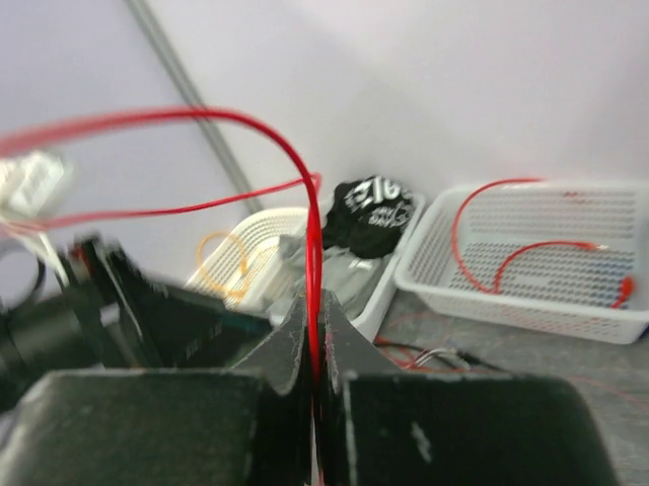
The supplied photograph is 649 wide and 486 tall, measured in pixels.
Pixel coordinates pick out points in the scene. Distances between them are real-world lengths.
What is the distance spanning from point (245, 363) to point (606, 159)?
0.701 m

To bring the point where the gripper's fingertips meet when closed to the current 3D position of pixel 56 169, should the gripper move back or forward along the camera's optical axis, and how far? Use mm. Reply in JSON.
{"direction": "forward", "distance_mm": 70}

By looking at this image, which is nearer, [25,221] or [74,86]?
[25,221]

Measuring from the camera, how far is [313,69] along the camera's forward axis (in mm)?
713

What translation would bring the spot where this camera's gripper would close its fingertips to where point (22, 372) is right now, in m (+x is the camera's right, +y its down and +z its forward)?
(-0.159, 0.048, 0.062)

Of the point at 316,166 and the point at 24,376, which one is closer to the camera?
the point at 24,376

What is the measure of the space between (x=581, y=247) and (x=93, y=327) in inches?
27.52

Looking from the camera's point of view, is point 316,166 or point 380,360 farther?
point 316,166

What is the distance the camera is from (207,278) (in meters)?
0.928

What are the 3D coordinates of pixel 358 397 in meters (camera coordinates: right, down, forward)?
(0.003, 0.013, 0.034)

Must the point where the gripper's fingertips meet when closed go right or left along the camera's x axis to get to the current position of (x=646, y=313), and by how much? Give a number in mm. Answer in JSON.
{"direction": "right", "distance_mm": 353}

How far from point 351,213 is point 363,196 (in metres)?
0.040

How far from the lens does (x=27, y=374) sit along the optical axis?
0.212 meters

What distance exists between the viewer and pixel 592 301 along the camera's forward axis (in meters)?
0.567

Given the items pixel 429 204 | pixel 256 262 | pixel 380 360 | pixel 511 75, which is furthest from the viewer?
pixel 256 262

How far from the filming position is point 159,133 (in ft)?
2.735

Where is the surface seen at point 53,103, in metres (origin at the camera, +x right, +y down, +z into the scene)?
(-0.458, -0.238, 0.666)

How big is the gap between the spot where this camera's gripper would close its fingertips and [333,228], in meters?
0.658

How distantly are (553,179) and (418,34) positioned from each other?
32.4cm

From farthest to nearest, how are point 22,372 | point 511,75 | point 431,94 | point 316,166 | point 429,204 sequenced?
point 316,166 → point 429,204 → point 431,94 → point 511,75 → point 22,372

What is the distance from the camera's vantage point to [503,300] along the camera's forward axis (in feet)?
1.676

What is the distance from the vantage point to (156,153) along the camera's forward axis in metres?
0.830

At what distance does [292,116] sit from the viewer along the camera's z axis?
0.807 metres

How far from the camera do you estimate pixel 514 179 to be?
0.686m

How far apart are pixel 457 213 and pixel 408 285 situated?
0.218 meters

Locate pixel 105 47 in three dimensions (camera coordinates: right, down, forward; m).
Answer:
(-0.407, -0.370, 0.735)

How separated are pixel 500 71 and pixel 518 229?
0.906ft
